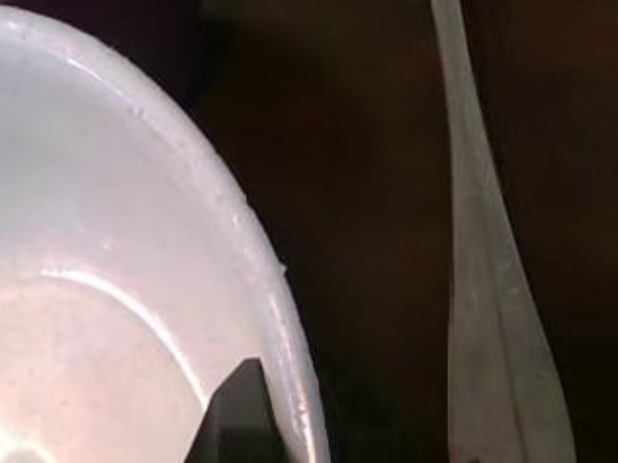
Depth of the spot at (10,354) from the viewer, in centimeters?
14.0 centimeters
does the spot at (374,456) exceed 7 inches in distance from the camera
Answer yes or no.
no
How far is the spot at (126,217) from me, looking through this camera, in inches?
4.7 inches
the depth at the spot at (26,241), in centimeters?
13.6 centimeters
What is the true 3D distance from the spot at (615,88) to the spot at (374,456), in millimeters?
95 millimeters
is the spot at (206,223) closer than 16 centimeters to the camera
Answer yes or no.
yes
